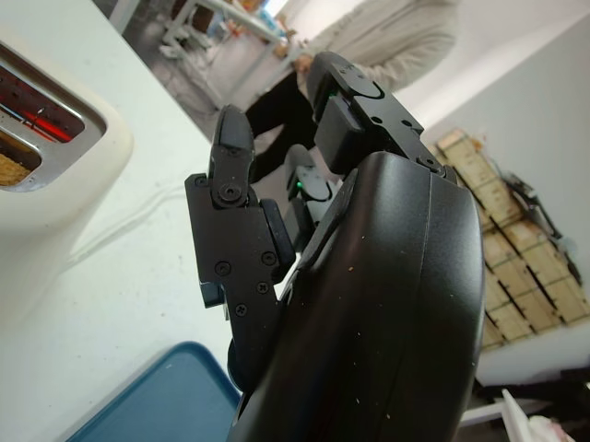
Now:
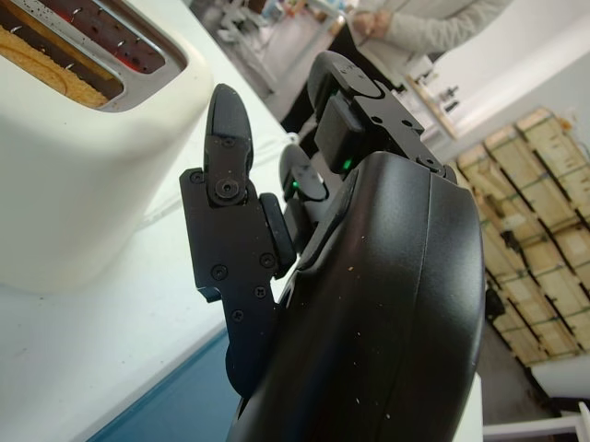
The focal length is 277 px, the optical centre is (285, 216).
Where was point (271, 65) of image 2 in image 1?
[216, 83]
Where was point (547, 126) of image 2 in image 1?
[462, 145]
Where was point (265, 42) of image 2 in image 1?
[210, 61]
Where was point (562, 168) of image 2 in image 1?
[477, 181]
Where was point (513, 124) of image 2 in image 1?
[434, 144]
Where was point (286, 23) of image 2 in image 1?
[231, 42]
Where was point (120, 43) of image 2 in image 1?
[40, 110]
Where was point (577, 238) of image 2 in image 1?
[493, 241]
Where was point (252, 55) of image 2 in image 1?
[196, 72]
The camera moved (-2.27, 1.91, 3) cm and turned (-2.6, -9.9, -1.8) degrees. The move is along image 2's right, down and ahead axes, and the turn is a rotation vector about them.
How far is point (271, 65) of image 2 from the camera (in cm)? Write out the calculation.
Same point in image 1: (216, 83)
Lens distortion: small
With the camera's turn undone = (216, 83) rotated by (2.6, 9.9, 1.8) degrees = (269, 70)
Shift in y = 70 - 65 = 5 px, too small to triangulate
Depth ≈ 225.3 cm
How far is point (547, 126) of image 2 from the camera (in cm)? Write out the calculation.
Same point in image 1: (462, 145)
Lens distortion: too large to triangulate
Depth ≈ 225.4 cm
